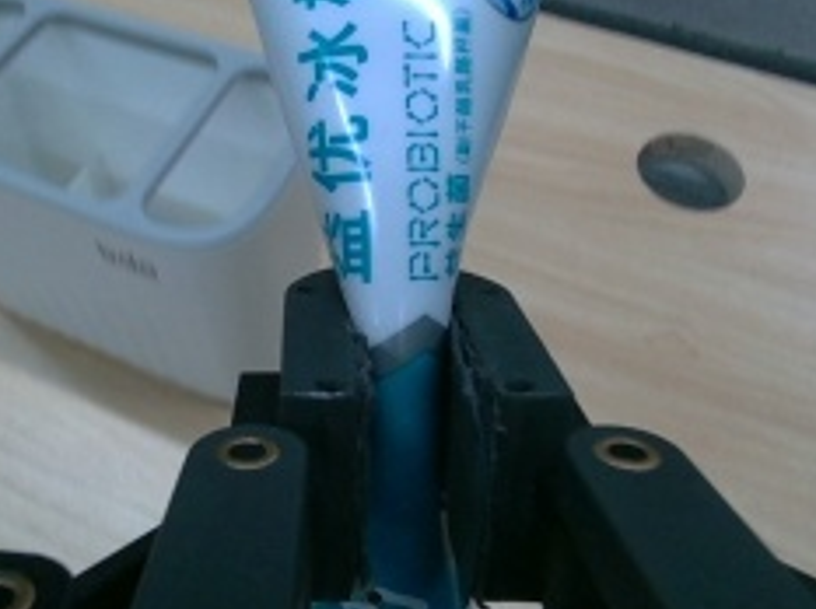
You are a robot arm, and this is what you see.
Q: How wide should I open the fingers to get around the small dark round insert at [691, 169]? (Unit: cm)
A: 4.8 centimetres
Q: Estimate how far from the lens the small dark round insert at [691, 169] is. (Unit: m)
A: 0.364 metres
